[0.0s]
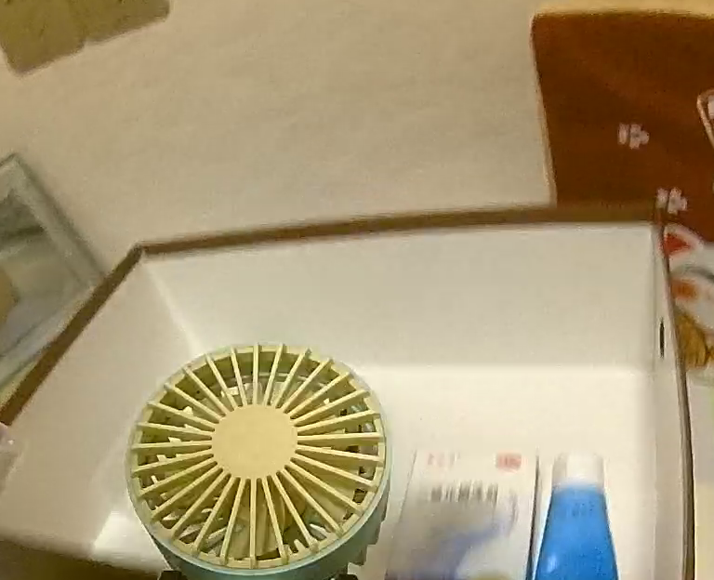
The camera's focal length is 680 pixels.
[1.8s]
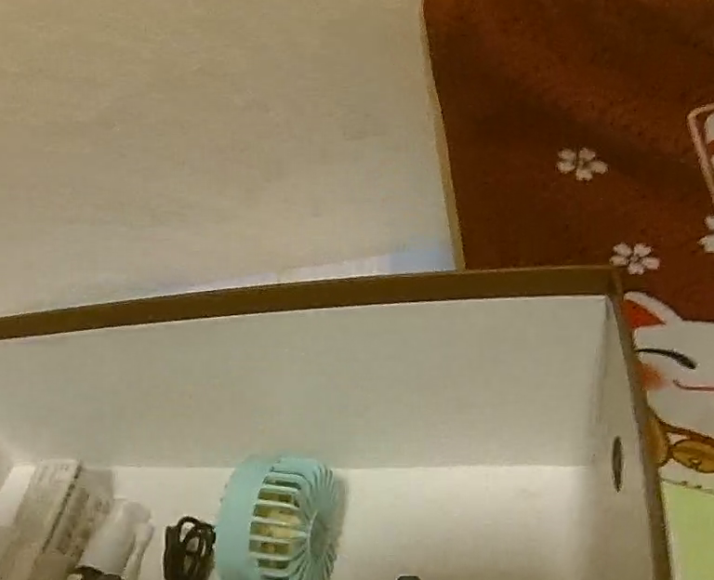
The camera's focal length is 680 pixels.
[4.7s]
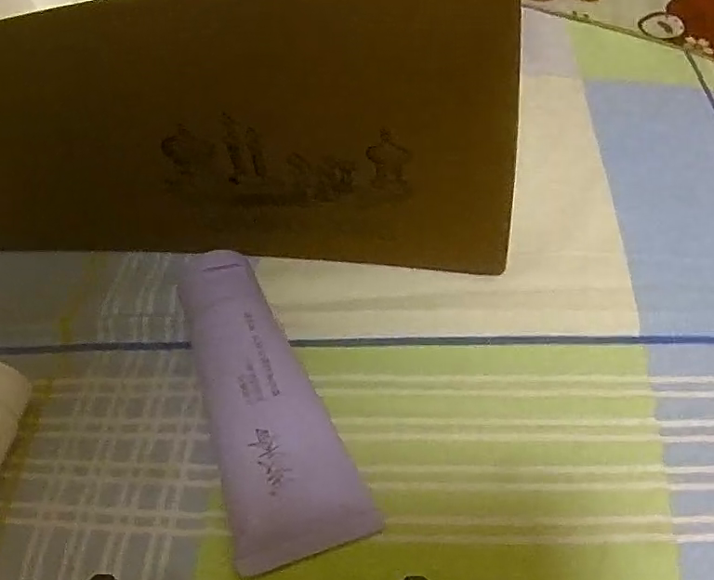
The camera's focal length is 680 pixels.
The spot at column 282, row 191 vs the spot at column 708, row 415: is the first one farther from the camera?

Yep

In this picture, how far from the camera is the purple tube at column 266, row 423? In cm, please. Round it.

Approximately 21 cm

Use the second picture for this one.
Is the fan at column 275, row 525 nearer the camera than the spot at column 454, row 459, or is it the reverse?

The fan at column 275, row 525

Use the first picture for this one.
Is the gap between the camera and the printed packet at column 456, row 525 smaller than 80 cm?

Yep

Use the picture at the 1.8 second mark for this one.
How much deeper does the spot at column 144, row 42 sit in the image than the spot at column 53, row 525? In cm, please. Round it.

Approximately 9 cm

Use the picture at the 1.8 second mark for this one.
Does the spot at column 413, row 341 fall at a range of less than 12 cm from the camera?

Nope

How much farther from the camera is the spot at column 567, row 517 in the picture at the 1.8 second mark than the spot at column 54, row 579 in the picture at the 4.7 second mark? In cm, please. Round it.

10 cm

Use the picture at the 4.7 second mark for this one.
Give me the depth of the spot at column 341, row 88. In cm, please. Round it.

Approximately 21 cm

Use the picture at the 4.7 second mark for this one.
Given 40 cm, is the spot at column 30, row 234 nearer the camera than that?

Yep

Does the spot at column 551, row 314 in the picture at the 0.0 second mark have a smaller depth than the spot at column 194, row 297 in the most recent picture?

Nope

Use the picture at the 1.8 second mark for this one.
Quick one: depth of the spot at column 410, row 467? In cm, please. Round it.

Approximately 33 cm

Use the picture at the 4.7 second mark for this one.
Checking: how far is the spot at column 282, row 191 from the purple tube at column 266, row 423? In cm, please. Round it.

Approximately 9 cm

